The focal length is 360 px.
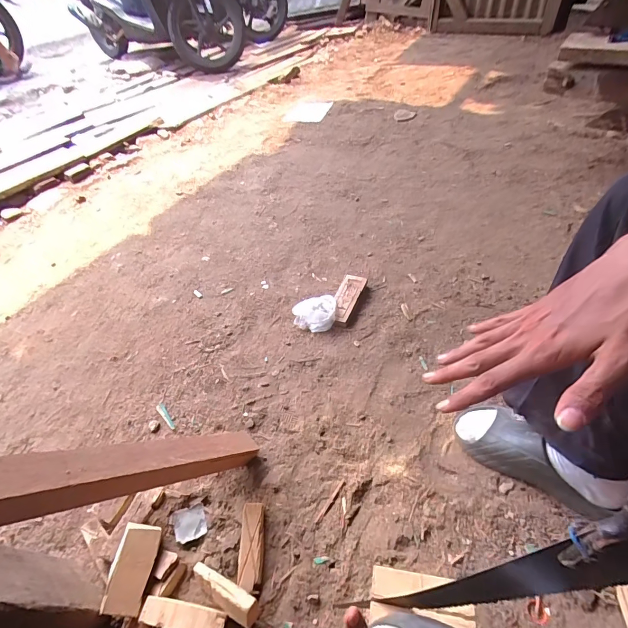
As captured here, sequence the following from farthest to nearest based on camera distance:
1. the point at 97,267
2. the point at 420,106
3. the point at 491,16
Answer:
the point at 491,16, the point at 420,106, the point at 97,267

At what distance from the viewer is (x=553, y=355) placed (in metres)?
0.28

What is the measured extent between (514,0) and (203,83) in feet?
4.93

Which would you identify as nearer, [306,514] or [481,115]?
[306,514]

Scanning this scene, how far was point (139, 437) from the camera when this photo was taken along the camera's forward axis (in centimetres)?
75.9

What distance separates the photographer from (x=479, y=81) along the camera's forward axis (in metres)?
1.49

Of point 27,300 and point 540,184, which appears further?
point 540,184

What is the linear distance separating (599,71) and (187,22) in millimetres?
2191

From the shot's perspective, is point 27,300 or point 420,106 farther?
point 420,106

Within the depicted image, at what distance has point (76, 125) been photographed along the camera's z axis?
1.71 metres

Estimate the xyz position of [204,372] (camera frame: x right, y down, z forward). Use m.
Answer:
(-0.257, 0.137, 0.846)

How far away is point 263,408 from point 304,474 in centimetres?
16.5

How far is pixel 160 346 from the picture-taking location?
91.1 centimetres

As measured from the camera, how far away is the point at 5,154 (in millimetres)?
1584

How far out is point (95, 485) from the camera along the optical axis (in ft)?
1.32

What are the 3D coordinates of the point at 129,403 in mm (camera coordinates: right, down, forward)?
(-419, 203, 814)

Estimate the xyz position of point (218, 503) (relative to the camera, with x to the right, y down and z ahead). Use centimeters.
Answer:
(-17.8, 35.4, 67.0)

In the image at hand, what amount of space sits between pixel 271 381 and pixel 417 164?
96.4 centimetres

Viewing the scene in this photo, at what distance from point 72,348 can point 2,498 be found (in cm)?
68.6

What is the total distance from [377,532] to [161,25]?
2636mm

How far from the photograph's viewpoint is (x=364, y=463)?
0.69 m

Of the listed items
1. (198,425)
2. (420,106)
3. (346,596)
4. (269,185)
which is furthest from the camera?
(420,106)

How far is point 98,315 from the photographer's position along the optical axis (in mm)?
981
